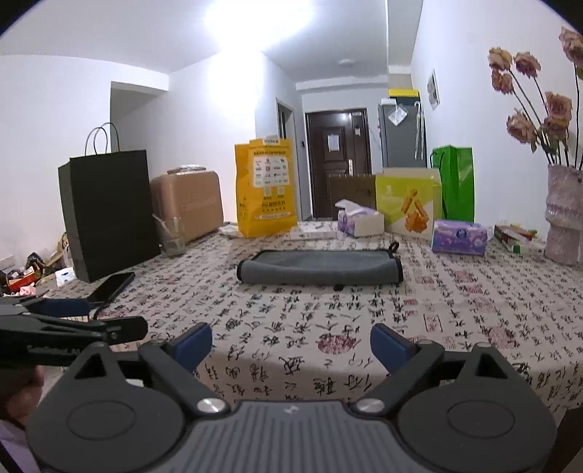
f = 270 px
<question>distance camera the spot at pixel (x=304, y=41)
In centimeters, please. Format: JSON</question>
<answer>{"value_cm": 264.8}</answer>
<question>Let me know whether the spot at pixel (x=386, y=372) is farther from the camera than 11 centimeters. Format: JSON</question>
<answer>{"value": true}</answer>
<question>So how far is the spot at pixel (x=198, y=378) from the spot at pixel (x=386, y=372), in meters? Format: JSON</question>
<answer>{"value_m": 0.234}</answer>
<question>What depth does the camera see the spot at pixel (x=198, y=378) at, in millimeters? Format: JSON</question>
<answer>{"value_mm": 318}</answer>
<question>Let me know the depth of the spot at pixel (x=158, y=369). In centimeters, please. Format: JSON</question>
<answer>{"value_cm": 6.9}</answer>
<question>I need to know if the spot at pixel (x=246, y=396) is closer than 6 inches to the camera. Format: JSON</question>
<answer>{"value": false}</answer>
